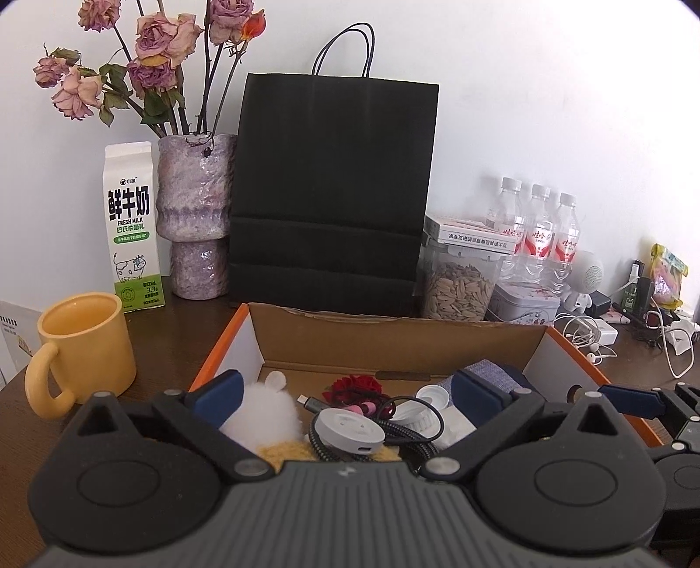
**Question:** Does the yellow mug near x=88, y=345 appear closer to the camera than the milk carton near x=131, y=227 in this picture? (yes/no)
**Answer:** yes

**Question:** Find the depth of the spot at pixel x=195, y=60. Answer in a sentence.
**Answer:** From the viewpoint of this photo, the spot at pixel x=195, y=60 is 39.6 cm away.

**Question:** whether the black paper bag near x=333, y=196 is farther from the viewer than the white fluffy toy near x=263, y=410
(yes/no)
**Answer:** yes

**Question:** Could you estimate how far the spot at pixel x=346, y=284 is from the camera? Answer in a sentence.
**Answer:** The distance between the lens and the spot at pixel x=346, y=284 is 44.1 cm.

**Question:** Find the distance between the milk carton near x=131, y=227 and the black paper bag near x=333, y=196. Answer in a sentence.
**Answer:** The real-world distance between the milk carton near x=131, y=227 and the black paper bag near x=333, y=196 is approximately 27.2 cm.

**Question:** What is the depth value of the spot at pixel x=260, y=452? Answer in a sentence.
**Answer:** The range from the camera to the spot at pixel x=260, y=452 is 15.8 cm.

